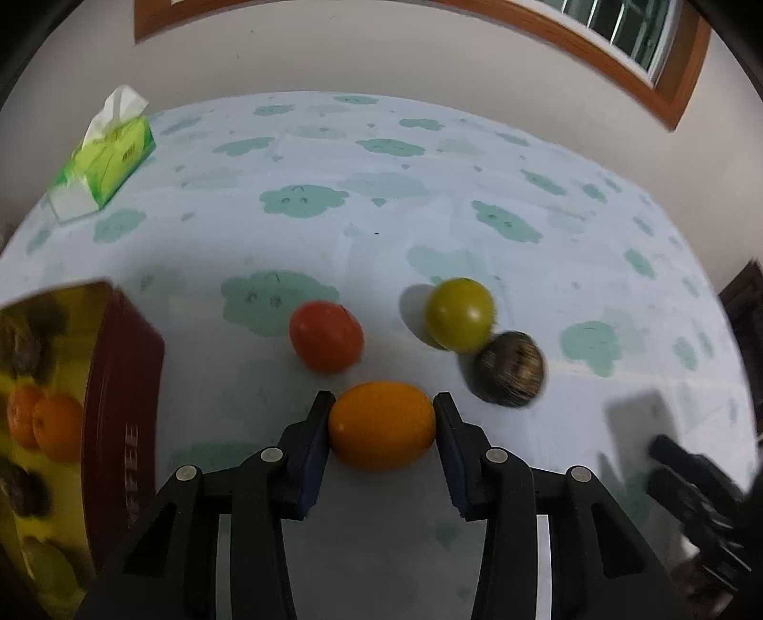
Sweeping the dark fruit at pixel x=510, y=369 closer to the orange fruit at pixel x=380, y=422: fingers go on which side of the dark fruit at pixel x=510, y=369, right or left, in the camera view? right
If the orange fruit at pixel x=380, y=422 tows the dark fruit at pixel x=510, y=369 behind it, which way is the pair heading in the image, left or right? left
